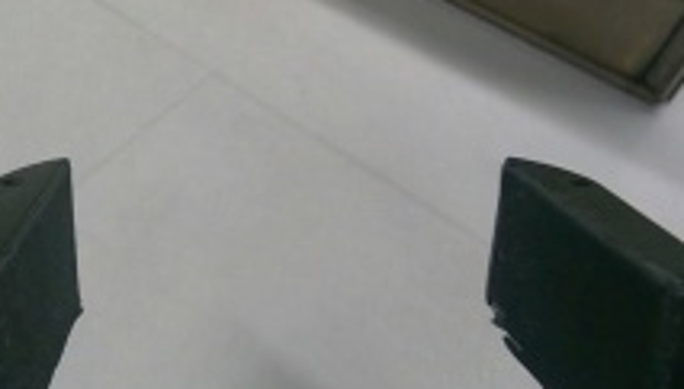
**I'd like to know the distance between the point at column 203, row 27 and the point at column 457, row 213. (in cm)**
9.1 cm or so.

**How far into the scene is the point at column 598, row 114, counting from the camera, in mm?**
Roughly 206 mm.

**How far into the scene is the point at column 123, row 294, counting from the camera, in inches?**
Roughly 5.9 in.

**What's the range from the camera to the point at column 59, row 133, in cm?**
The camera is 17.3 cm from the point at column 59, row 133.

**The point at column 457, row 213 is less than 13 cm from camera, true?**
nope

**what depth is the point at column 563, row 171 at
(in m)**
Roughly 0.102 m from the viewpoint.

